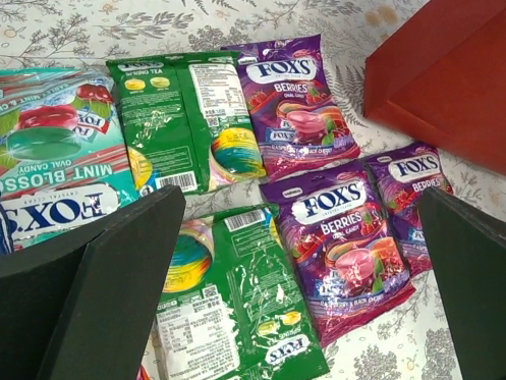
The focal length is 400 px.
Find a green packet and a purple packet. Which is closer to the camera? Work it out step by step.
Green packet: pixel (233, 319), depth ≈ 33.7 cm
Purple packet: pixel (353, 275), depth ≈ 41.7 cm
Comparison: 33.7 < 41.7
Closer: green packet
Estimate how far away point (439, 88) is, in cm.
45.5
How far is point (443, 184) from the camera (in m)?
0.53
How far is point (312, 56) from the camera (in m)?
0.51
